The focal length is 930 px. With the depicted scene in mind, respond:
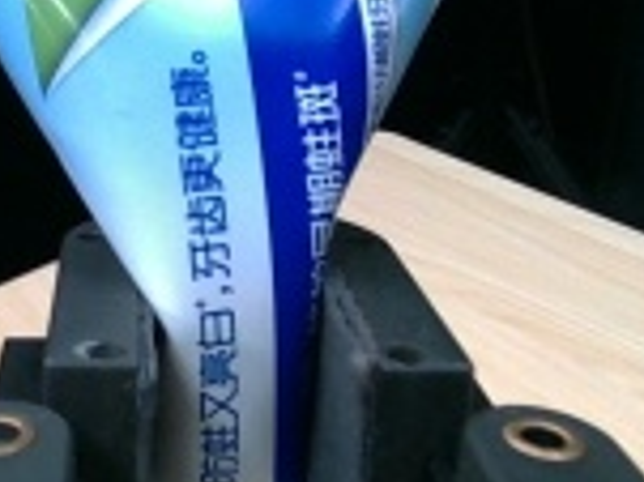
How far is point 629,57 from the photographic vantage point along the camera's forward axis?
1.488 metres

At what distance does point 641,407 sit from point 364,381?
40.5 cm

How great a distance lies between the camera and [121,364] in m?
0.073

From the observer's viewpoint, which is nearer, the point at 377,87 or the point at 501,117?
the point at 377,87

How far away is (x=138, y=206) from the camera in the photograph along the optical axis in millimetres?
79

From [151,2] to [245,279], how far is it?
0.025 m

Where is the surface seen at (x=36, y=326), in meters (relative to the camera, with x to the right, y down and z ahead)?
(-0.170, 0.051, 0.534)

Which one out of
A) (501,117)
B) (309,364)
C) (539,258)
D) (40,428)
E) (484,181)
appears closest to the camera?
(40,428)

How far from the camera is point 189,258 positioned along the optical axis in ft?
0.266

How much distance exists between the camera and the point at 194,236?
0.265ft

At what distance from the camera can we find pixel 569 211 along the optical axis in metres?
0.598

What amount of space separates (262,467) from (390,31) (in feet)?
0.136

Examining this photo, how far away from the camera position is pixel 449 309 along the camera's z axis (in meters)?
0.525

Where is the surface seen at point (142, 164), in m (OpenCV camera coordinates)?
(-0.015, -0.007, 0.078)

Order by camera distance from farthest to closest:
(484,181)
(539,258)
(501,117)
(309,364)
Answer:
(501,117) > (484,181) > (539,258) > (309,364)

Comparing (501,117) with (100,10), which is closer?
(100,10)

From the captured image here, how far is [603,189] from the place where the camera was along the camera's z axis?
161.6cm

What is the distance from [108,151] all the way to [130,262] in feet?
0.034

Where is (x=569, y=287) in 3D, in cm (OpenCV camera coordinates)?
(12.8, 2.5, 53.5)

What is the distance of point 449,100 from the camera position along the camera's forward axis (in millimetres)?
1608

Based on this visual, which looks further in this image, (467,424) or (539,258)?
(539,258)

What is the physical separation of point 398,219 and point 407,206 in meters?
0.016
